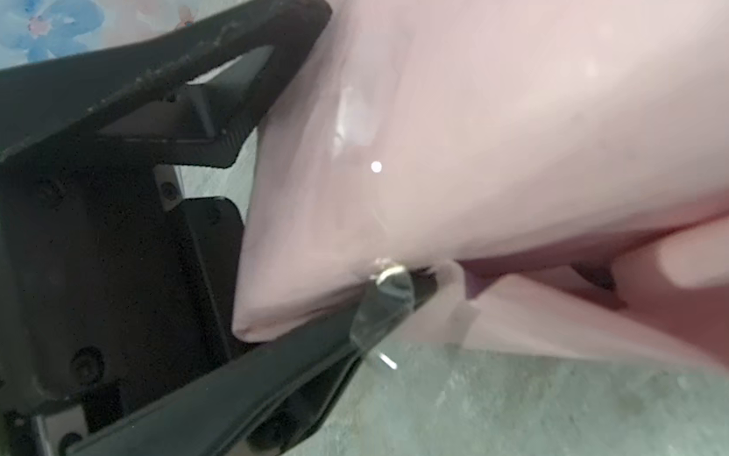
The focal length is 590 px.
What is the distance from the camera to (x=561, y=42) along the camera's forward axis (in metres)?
0.060

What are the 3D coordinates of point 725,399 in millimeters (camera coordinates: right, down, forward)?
(76, 33, 123)

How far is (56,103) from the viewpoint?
0.441 feet

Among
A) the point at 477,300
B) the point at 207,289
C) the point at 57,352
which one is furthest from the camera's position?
the point at 207,289

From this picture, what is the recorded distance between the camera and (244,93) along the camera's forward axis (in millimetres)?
149

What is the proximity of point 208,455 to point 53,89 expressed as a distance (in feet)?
0.268

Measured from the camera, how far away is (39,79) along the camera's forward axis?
13.6 centimetres

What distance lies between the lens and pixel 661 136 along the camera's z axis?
55mm

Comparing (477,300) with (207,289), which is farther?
(207,289)

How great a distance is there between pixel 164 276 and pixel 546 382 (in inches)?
4.28

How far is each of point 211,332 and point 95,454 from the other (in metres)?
0.049

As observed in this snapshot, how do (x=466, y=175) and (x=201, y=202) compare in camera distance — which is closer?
(x=466, y=175)

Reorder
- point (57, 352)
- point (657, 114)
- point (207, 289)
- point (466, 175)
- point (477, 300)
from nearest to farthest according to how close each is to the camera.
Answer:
point (657, 114), point (466, 175), point (477, 300), point (57, 352), point (207, 289)

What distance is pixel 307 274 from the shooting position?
4.68 inches

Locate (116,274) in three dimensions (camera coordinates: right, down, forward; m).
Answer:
(-0.062, 0.010, 0.155)

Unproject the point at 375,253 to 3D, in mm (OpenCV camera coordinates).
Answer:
(2, 4, 101)

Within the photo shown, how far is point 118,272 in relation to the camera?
15.6 cm

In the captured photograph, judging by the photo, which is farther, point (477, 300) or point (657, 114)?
point (477, 300)

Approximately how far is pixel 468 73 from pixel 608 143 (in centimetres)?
2.3

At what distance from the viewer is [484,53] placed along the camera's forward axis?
7.2 cm

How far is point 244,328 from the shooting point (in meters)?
0.150

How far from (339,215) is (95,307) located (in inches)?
2.93

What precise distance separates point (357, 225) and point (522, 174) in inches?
1.55
